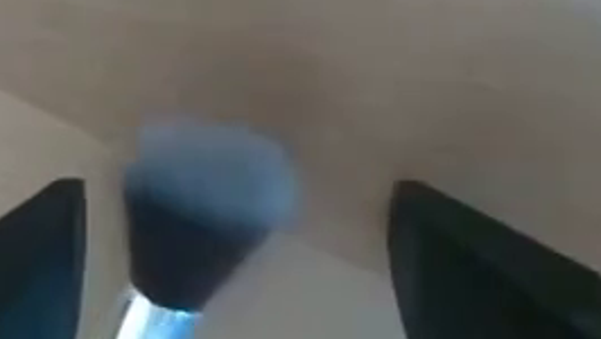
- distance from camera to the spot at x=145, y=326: 11.5cm
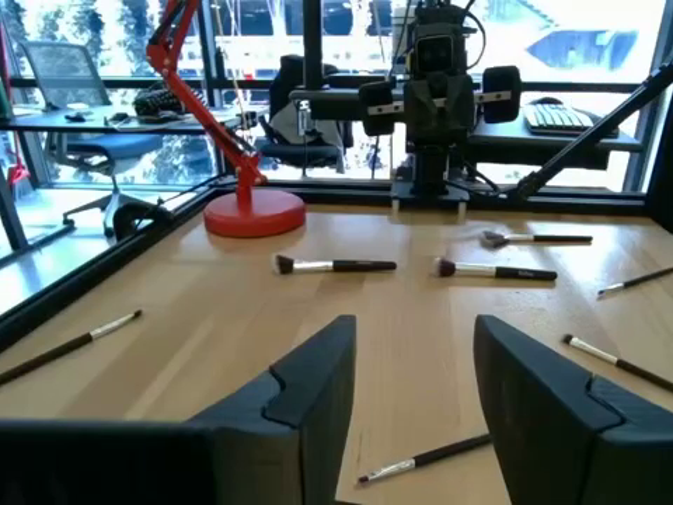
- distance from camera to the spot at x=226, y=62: 349.6cm
